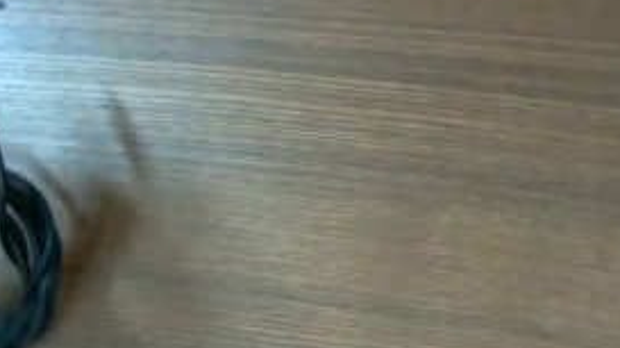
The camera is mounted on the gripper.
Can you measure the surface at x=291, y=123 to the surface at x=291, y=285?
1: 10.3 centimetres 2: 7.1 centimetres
2

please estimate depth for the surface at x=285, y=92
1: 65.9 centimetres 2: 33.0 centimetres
2

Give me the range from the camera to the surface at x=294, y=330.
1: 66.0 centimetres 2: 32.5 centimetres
2

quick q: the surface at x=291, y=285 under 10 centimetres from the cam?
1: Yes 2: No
2

